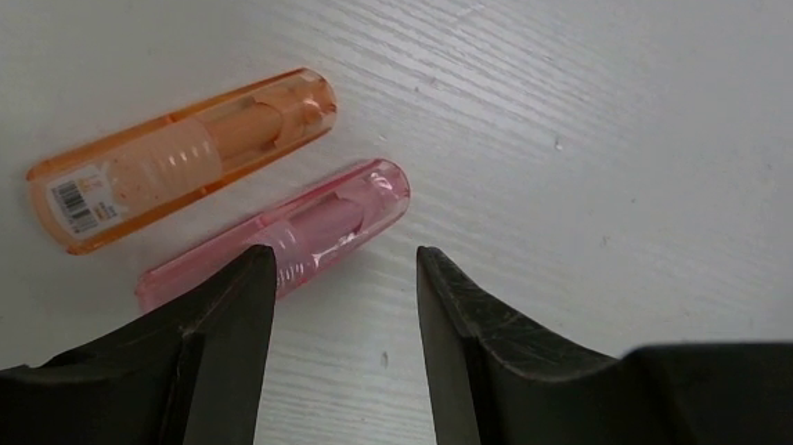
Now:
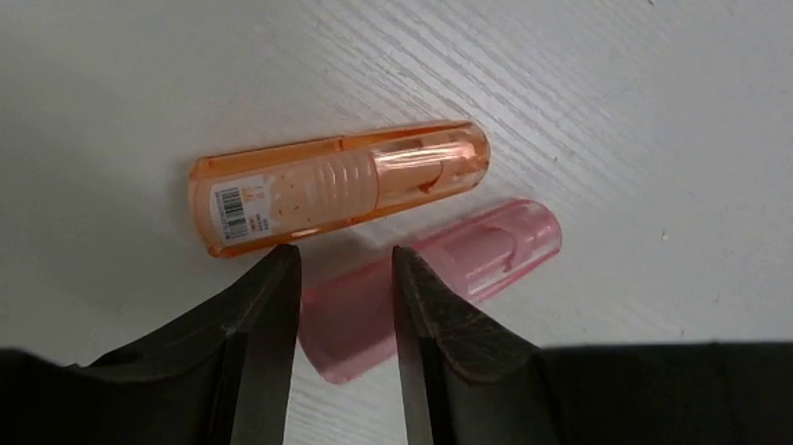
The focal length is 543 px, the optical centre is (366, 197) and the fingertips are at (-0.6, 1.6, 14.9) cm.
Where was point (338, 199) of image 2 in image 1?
[180, 172]
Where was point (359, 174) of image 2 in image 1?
[194, 143]
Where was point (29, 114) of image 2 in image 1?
out of view
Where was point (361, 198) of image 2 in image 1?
[205, 166]
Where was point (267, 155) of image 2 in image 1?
[100, 143]
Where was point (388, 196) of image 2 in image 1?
[234, 159]
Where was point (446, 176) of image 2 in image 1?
[290, 127]
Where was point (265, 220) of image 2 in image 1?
[110, 207]
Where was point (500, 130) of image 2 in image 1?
[349, 72]
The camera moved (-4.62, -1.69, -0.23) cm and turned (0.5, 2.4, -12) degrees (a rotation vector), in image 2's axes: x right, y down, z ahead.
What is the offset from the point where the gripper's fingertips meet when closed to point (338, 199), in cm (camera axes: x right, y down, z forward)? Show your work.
Match in image 1: (180, 172)
Lens distortion: small
With the camera's turn undone = (180, 172) rotated by (-0.5, -2.4, 12) degrees = (163, 135)
Parallax in x = 163 − 338 = -175 px
Pixels from centre = 163 − 366 = -203 px
Depth = (focal length × move right − pixels from centre × move ahead) ÷ parallax = (543 × (-4.62) − (-203) × (-0.23)) ÷ (-175) = (-2508.66 − 46.69) ÷ (-175) = -2555.35 ÷ (-175) = 14.6 cm
Right of the camera = (x − centre x) × depth ÷ focal length = (338 − 366) × 14.6 ÷ 543 = -0.8 cm
Down from the camera = (y − centre y) × depth ÷ focal length = (199 − 197) × 14.6 ÷ 543 = 0.1 cm
From the fingertips = (right, down, depth) − fingertips = (-0.8, 0.1, 14.6) − (-0.6, 1.6, 14.9) = (-0.2, -1.5, -0.3) cm
Between the fingers? maybe
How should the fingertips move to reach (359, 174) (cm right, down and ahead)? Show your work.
Match in image 1: (194, 143)
Lens distortion: small
With the camera's turn undone = (194, 143) rotated by (-0.5, -2.4, 12) degrees = (184, 110)
Parallax in x = 184 − 359 = -175 px
Pixels from centre = 184 − 366 = -182 px
Depth = (focal length × move right − pixels from centre × move ahead) ÷ parallax = (543 × (-4.62) − (-182) × (-0.23)) ÷ (-175) = (-2508.66 − 41.86) ÷ (-175) = -2550.52 ÷ (-175) = 14.6 cm
Right of the camera = (x − centre x) × depth ÷ focal length = (359 − 366) × 14.6 ÷ 543 = -0.2 cm
Down from the camera = (y − centre y) × depth ÷ focal length = (174 − 197) × 14.6 ÷ 543 = -0.6 cm
From the fingertips = (right, down, depth) − fingertips = (-0.2, -0.6, 14.6) − (-0.6, 1.6, 14.9) = (0.4, -2.2, -0.3) cm
Between the fingers? no
